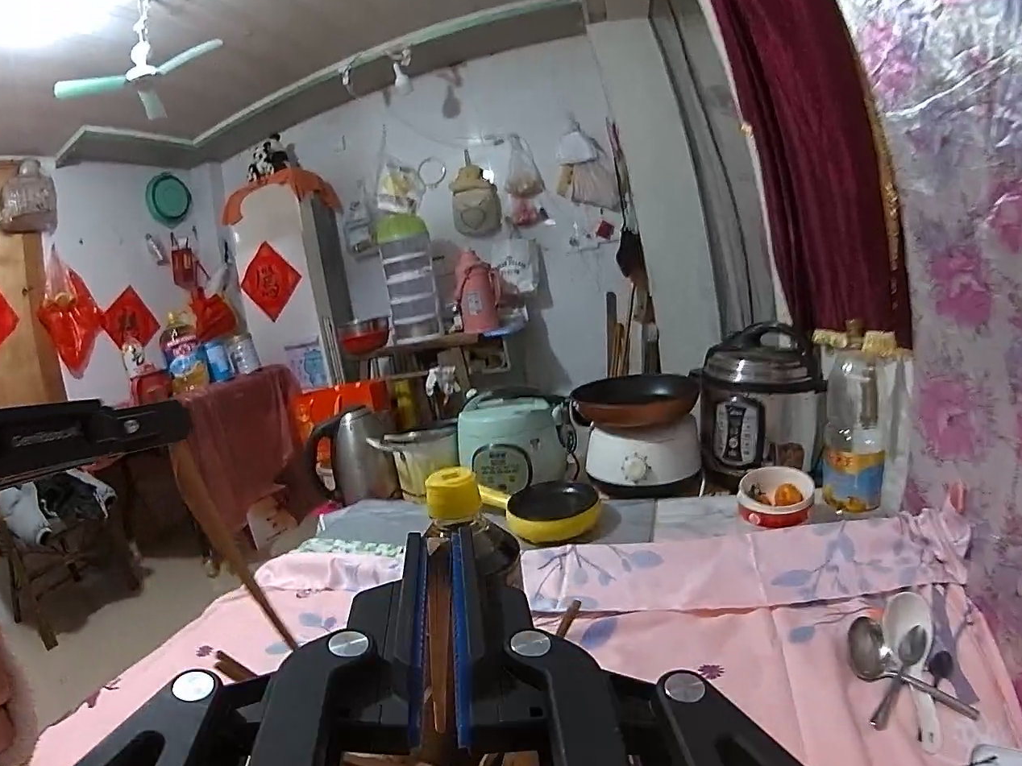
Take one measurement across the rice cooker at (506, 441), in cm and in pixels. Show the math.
Actual size ≈ 23.0 cm
Edges: (458, 441), (573, 441)
Apparent size = 573 - 458 = 115 px
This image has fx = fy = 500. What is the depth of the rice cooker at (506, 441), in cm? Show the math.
Distance from the camera = focal length × actual size / apparent size = 500 × 23.0 / 115 = 100.0 cm
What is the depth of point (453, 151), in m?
2.347
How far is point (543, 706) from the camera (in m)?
0.068
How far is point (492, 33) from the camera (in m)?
1.858
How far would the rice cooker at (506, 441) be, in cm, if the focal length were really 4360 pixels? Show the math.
Distance from the camera = focal length × actual size / apparent size = 4360 × 23.0 / 115 = 872.0 cm
